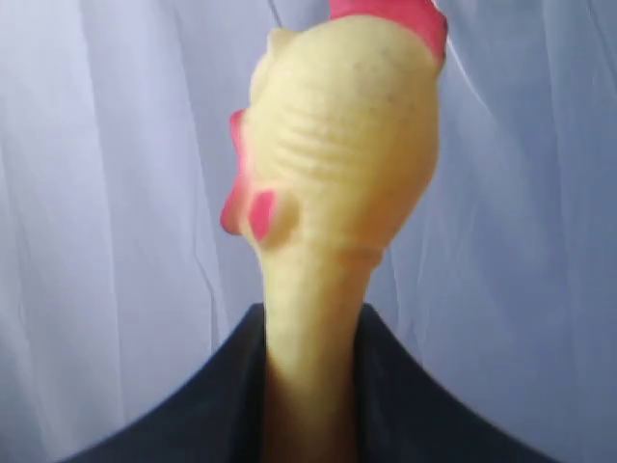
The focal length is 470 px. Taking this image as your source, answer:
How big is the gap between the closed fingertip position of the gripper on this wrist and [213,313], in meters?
0.54

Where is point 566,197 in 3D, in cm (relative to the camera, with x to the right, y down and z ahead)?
(39.3, -1.9, 72.7)

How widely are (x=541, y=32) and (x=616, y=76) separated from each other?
14.3 cm

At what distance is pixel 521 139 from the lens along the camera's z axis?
71.2 cm

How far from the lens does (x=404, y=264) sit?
26.82 inches

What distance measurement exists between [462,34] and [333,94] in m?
0.68

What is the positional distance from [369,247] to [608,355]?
0.81 metres

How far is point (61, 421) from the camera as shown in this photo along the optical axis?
23.85 inches

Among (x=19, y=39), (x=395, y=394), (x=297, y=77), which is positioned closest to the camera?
(x=395, y=394)

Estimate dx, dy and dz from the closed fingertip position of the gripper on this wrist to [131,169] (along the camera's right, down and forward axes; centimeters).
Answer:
(-22.7, -8.3, 49.1)

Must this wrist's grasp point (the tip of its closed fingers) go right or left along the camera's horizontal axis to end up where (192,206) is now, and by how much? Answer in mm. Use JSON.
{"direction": "left", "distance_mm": 153}

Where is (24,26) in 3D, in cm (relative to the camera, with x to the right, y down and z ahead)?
(-34.3, -22.2, 58.2)

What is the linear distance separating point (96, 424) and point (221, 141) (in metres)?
0.40

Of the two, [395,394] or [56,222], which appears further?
[56,222]

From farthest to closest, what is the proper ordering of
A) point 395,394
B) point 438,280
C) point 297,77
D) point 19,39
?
point 438,280 → point 19,39 → point 297,77 → point 395,394

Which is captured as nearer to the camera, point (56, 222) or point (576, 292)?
point (56, 222)

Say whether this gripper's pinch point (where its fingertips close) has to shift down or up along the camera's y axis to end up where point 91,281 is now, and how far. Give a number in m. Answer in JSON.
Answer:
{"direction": "down", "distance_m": 0.059}

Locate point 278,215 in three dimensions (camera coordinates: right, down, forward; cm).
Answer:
(-0.6, 0.1, 9.5)

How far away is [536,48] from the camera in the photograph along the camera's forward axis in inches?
28.04

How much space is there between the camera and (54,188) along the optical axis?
1.953 ft

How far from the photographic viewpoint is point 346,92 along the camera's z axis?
0.305 feet

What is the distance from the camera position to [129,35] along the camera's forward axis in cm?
60.3

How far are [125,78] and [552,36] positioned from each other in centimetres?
61.4

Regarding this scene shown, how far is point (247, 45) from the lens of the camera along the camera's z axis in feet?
2.08

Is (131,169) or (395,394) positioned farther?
(131,169)

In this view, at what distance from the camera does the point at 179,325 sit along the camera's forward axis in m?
0.63

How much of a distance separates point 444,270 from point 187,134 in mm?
409
